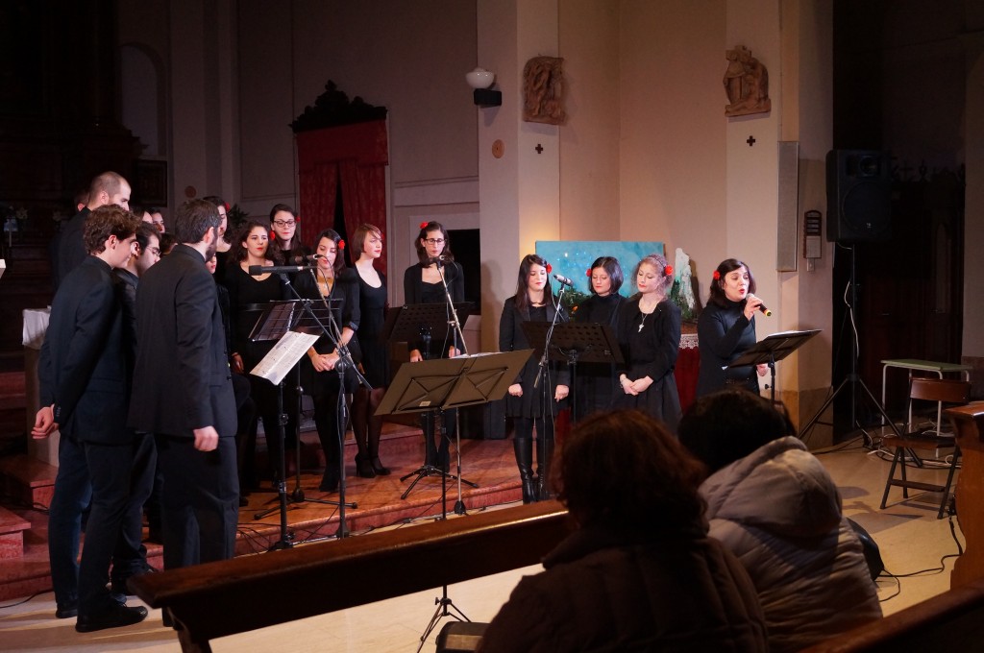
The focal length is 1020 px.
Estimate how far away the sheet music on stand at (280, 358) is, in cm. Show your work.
Endpoints: (250, 373), (317, 335)
Real size ≈ 34.2 cm
Size in pixels = √((317 - 250)² + (373 - 335)²) = 77 px
Distance = focal length × real size / size in pixels = 1020 × 34.2 / 77 = 453.0 cm
